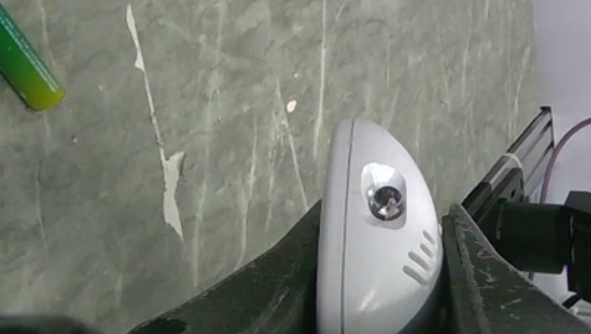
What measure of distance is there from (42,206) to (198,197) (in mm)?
66

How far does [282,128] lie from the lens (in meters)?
0.31

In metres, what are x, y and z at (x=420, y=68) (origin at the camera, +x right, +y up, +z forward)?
(0.089, 0.070, 0.442)

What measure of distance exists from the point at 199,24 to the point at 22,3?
73 mm

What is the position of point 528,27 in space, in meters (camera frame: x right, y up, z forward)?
(0.268, 0.162, 0.695)

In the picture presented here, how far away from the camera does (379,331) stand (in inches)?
3.69

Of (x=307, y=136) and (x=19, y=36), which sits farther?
(x=307, y=136)

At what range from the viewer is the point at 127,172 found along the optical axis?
235 millimetres

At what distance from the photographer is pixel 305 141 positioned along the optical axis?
1.064 feet

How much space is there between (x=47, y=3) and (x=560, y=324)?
0.18 m

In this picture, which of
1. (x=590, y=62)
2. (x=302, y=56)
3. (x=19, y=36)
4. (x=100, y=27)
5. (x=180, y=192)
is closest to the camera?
(x=19, y=36)

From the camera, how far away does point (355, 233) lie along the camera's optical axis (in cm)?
9.7

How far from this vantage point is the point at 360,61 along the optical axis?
14.52 inches

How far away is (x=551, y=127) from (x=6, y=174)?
2.341 feet

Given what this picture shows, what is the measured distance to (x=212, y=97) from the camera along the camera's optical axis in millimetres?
270

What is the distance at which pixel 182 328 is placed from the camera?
0.267 feet

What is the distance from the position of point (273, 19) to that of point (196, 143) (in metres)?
0.07

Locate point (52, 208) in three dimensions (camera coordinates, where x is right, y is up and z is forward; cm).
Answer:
(-7.2, -1.2, 21.2)

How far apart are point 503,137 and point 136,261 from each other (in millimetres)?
460

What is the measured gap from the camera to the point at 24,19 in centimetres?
20.3

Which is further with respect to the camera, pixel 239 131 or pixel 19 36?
pixel 239 131

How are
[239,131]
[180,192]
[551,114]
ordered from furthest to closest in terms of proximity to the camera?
1. [551,114]
2. [239,131]
3. [180,192]

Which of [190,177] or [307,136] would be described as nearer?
[190,177]
